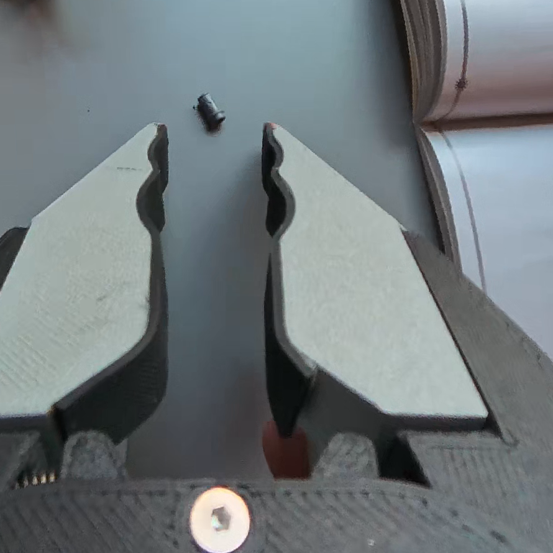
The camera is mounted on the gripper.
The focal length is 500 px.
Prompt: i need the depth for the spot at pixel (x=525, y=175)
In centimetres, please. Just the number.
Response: 16.3

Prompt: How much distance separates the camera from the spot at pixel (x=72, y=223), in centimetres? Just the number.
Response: 9.2

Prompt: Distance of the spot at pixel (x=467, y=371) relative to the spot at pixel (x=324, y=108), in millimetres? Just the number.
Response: 107

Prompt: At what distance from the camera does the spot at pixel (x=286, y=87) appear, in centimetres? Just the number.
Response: 15.6

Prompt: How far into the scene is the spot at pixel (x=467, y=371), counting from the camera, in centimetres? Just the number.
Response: 7.7

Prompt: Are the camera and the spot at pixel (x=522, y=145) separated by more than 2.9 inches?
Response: yes

